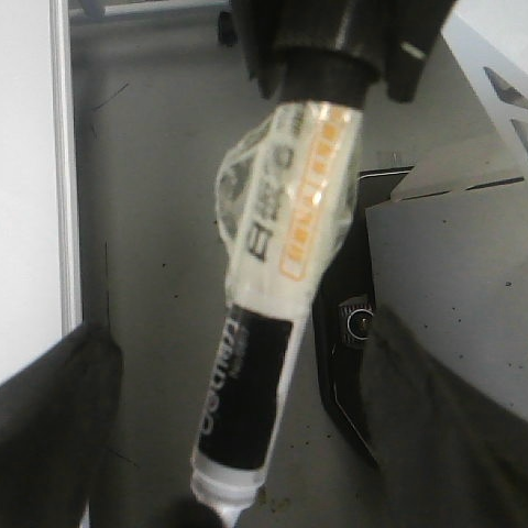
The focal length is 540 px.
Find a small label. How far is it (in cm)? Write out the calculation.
Pixel: (242, 396)
Endpoints: (229, 465), (261, 315)
Size in the image = √((261 − 229)² + (465 − 315)²) = 153 px
Physical size ≈ 2.9 cm
Distance = focal length × physical size ÷ size in the image = 540 × 2.9 ÷ 153 = 10.2 cm
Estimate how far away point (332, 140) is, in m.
0.099
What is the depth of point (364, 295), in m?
0.901
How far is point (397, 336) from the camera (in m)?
0.107
